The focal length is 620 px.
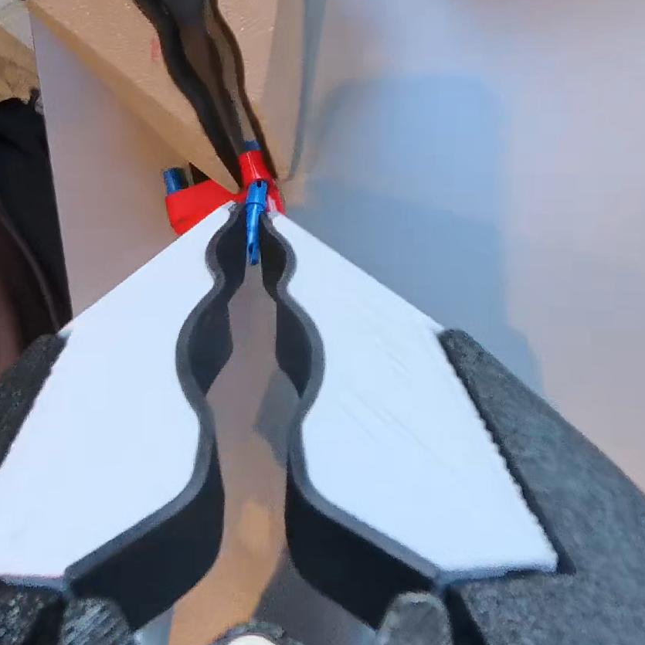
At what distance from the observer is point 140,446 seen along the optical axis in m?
0.076

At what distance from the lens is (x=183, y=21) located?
0.178 m

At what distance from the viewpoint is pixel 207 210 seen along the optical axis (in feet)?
0.530

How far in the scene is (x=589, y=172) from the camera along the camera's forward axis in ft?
0.493

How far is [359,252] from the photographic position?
0.525ft

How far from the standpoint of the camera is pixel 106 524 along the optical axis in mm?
67

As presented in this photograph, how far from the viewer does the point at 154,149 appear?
17.5cm
